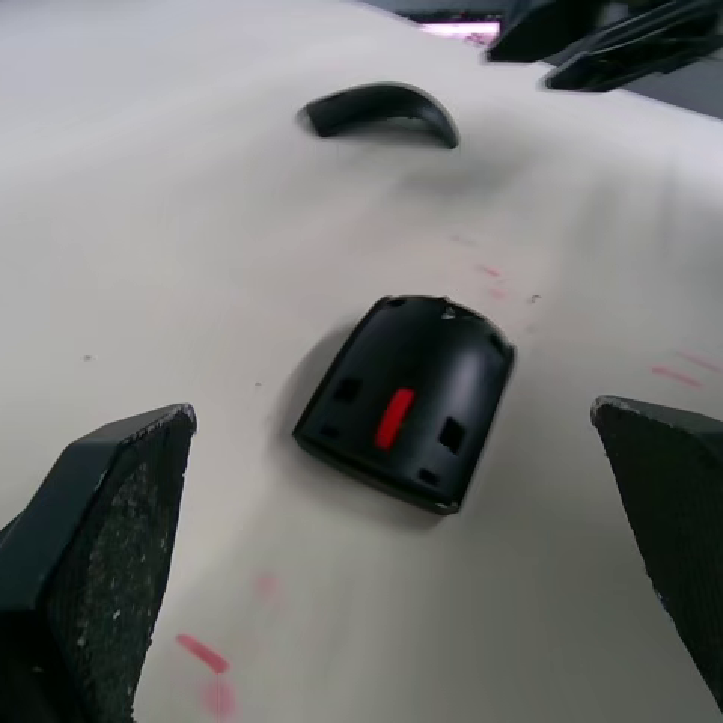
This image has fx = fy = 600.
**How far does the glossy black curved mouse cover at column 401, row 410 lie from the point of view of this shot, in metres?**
around 0.19 m

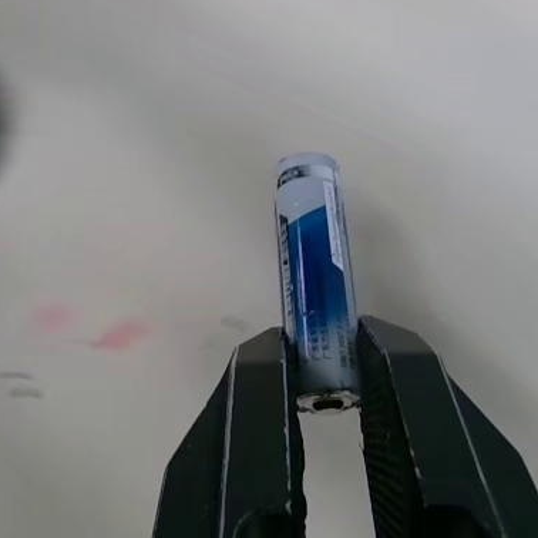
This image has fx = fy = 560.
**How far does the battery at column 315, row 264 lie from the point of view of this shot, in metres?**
around 0.10 m

